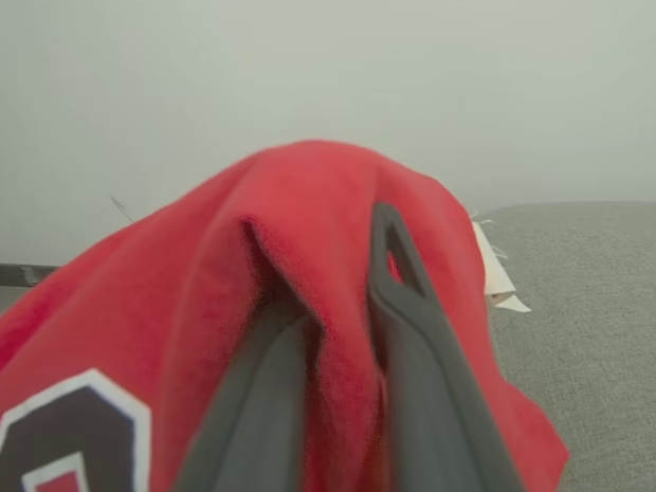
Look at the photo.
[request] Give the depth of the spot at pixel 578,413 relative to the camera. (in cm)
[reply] 29.4
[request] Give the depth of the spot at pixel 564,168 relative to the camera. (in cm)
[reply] 74.0
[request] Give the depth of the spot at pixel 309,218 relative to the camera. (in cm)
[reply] 8.4
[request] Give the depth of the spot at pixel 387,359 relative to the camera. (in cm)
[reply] 7.7
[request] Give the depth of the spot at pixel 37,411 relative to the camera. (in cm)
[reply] 10.6
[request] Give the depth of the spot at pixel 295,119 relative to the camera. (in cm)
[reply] 75.2
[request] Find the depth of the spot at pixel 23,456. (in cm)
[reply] 10.7
